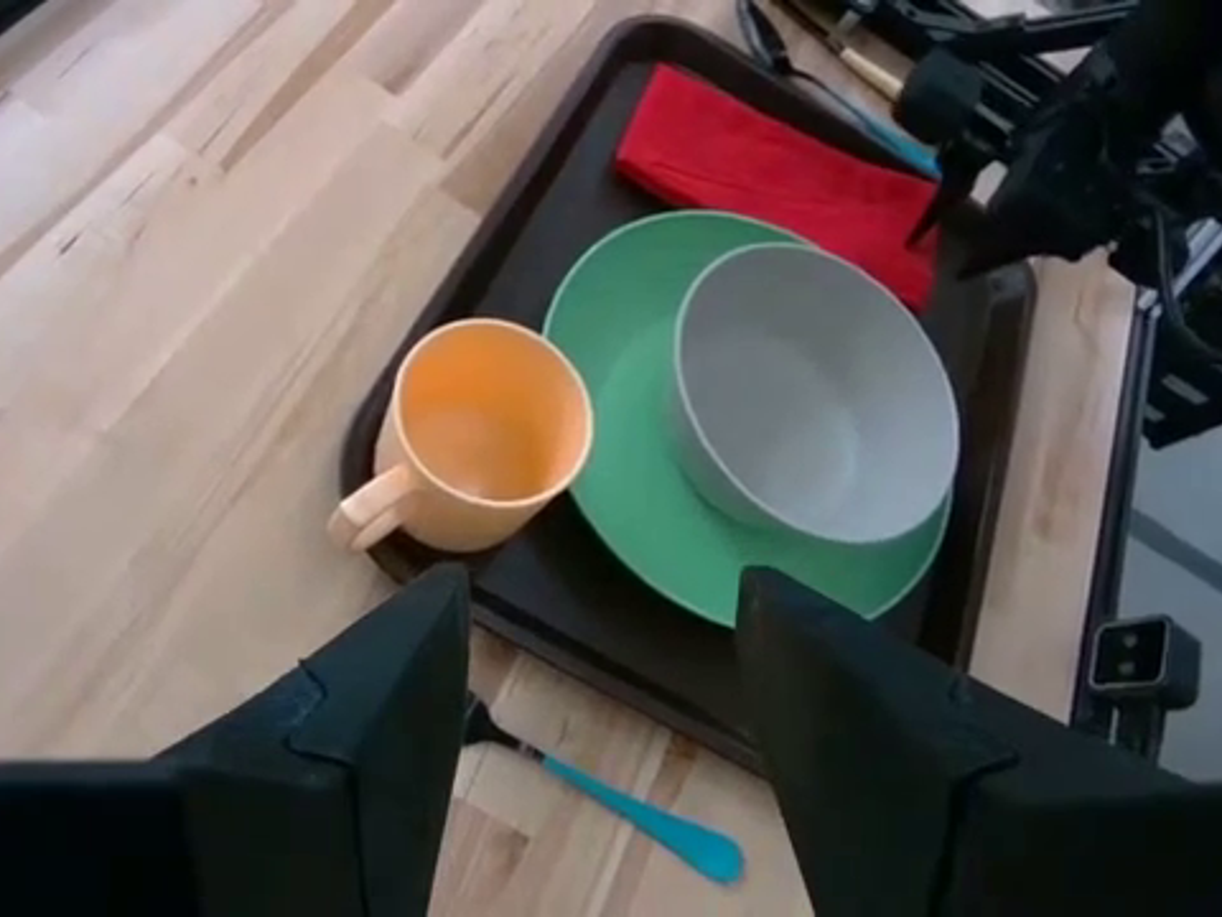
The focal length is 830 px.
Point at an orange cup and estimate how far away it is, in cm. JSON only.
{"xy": [487, 424], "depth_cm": 42.3}
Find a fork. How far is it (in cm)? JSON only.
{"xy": [701, 844], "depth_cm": 39.6}
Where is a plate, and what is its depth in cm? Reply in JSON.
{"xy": [673, 538], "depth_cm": 45.0}
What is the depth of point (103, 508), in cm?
37.3
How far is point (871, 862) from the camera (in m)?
0.072
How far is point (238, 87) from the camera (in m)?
0.476
